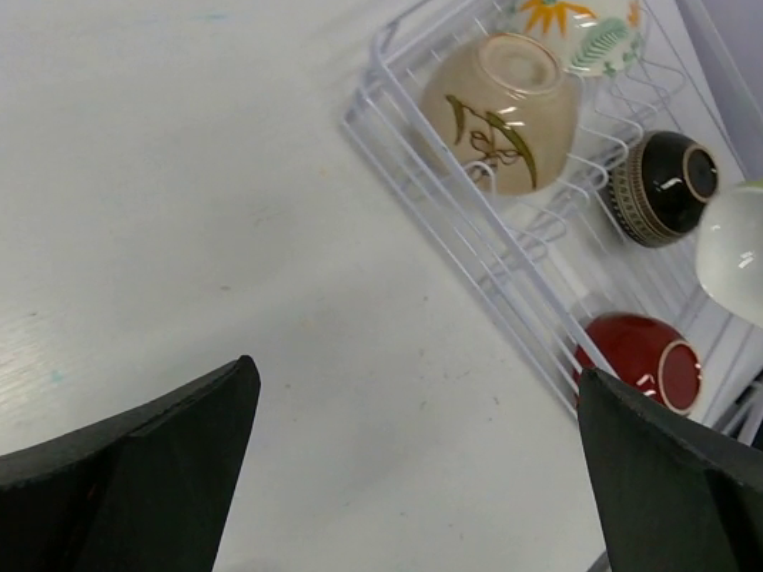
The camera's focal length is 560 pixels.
**Camera's-eye view: which sideways move, right or left, would carry the gripper clear of the leaf drawing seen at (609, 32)?**
Left

**Viewing the camera frame correctly, on which side of the gripper is the leaf drawing, left or right?**
Right

